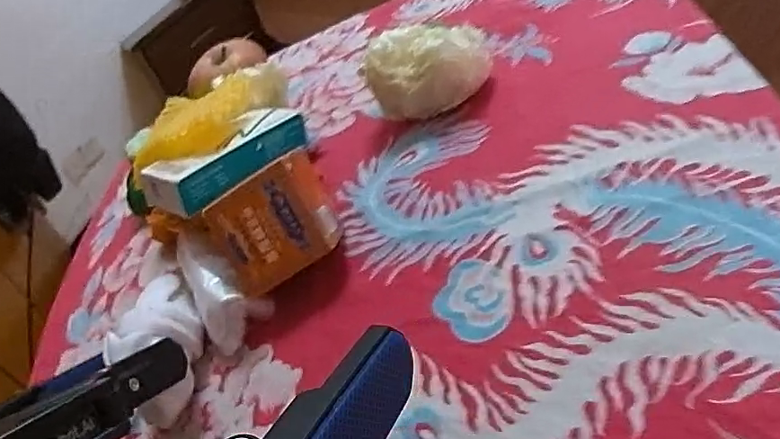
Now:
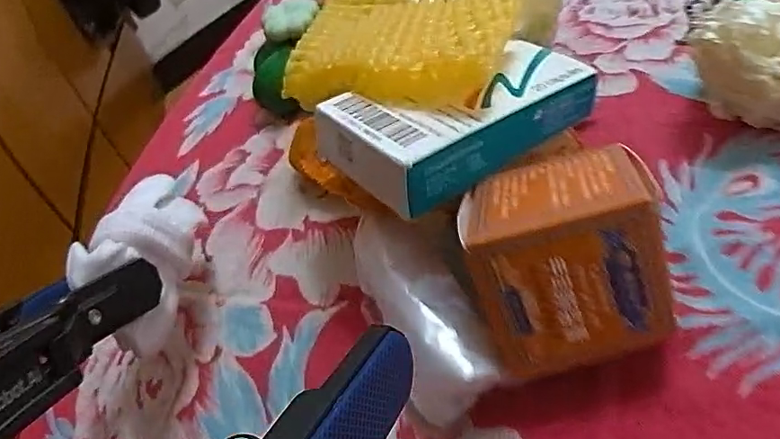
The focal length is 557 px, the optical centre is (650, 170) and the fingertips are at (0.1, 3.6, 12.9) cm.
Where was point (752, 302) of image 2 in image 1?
[399, 227]
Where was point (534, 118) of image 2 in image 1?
[256, 148]
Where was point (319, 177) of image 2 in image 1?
[156, 223]
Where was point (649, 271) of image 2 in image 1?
[296, 204]
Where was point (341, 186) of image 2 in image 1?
[165, 222]
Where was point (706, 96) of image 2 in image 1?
[384, 109]
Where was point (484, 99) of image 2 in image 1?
[227, 144]
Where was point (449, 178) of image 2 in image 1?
[205, 189]
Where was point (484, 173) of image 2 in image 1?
[231, 184]
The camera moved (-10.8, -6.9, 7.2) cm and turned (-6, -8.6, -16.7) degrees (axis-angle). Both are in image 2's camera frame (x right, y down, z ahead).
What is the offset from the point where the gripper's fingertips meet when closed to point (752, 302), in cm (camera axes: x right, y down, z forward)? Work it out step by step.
In image 1: (399, 227)
Lens distortion: too large to triangulate
Estimated depth ~ 17.1 cm
Right of the camera ~ 3.2 cm
Down from the camera ~ 4.2 cm
From the fingertips = (right, down, depth) - fingertips = (3.2, 4.2, 17.1) - (0.1, 3.6, 12.9) = (3.1, 0.6, 4.2) cm
Would closing now pinch that exact spot? no
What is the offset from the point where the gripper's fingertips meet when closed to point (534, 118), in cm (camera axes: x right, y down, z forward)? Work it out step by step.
In image 1: (256, 148)
Lens distortion: too large to triangulate
Estimated depth ~ 17.3 cm
Right of the camera = (x - centre x) * depth / focal length = (534 - 650) * 17.3 / 557 = -3.6 cm
Down from the camera = (y - centre y) * depth / focal length = (118 - 170) * 17.3 / 557 = -1.6 cm
From the fingertips = (right, down, depth) - fingertips = (-3.6, -1.6, 17.3) - (0.1, 3.6, 12.9) = (-3.7, -5.2, 4.4) cm
Would closing now pinch that exact spot? no
